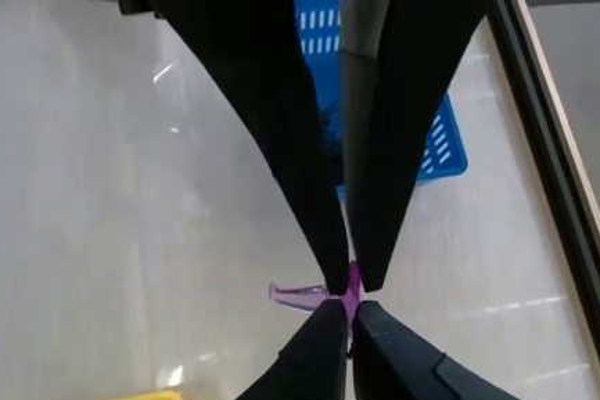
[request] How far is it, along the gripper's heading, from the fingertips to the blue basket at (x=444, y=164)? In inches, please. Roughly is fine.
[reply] 9
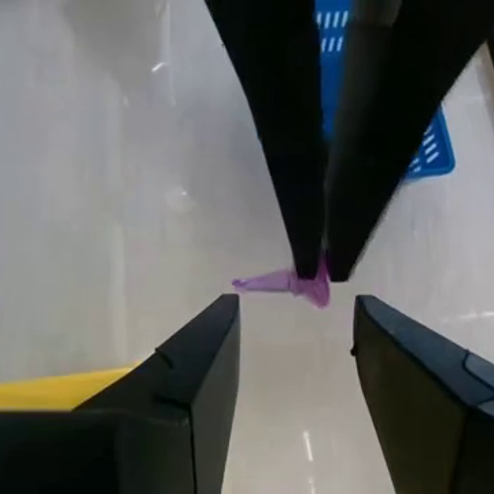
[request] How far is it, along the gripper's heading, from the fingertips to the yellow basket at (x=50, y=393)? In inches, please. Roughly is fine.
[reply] 5
